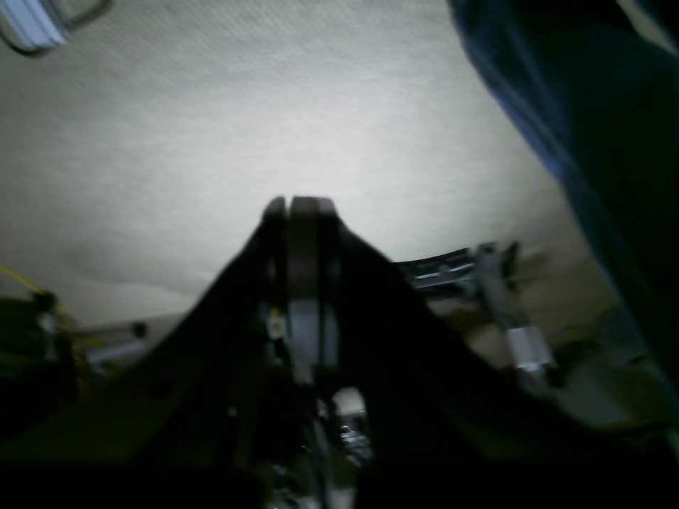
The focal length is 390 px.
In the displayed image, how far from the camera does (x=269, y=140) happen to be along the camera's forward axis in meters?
0.972

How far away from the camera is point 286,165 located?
1.058 metres

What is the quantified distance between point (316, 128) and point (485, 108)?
460mm

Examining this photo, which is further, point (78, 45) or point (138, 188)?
point (138, 188)

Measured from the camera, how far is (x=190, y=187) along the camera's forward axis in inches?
40.93

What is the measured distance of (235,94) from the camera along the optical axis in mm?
843

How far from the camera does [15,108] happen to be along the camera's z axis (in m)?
0.748

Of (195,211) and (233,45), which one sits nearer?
(233,45)

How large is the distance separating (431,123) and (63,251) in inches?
45.27

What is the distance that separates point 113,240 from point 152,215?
178mm

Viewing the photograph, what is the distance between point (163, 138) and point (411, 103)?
0.613 meters

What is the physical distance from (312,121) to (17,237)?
0.912 metres

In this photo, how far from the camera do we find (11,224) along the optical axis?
3.303 ft

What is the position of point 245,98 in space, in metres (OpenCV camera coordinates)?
(-0.214, -0.351, 0.860)

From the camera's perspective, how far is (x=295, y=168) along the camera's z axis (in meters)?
1.076

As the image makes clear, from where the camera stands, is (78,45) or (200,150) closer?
(78,45)

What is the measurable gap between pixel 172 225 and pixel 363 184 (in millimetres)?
601

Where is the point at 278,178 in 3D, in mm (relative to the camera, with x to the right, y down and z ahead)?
(-176, -216, 1091)

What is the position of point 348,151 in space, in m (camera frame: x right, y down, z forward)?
(0.022, -0.284, 1.073)

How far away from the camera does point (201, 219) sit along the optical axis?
1159 mm

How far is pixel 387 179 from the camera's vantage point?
3.970 feet
